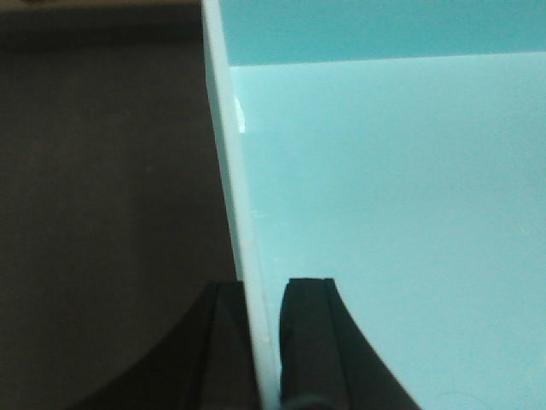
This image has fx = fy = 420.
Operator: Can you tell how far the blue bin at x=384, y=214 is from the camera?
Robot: It's roughly 0.216 metres from the lens.
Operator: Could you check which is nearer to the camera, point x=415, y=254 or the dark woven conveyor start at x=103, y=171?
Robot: Going with point x=415, y=254.
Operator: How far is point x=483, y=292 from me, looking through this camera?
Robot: Depth: 0.212 metres.
